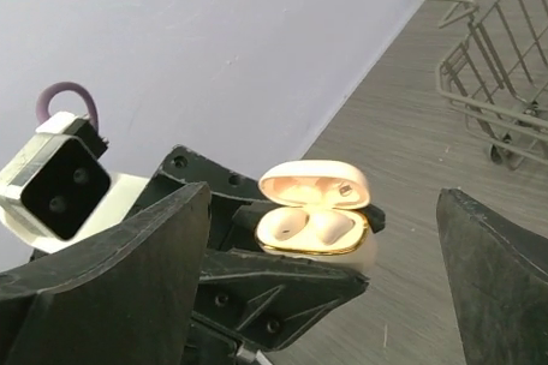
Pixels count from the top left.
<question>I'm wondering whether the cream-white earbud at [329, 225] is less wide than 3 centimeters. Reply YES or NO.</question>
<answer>YES</answer>
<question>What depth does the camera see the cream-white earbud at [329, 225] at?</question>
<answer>19.8 centimeters</answer>
